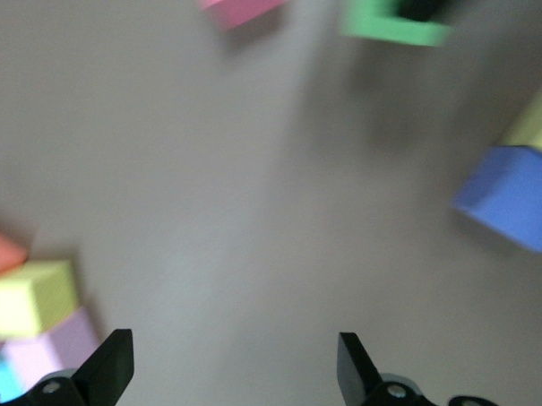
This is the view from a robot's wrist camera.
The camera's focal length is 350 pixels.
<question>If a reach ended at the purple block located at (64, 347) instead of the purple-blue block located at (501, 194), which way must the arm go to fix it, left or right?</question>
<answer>right</answer>
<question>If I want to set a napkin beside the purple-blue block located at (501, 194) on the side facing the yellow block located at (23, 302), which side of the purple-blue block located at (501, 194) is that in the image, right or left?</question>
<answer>left</answer>
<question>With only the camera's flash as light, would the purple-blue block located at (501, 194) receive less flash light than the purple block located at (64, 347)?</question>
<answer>no</answer>
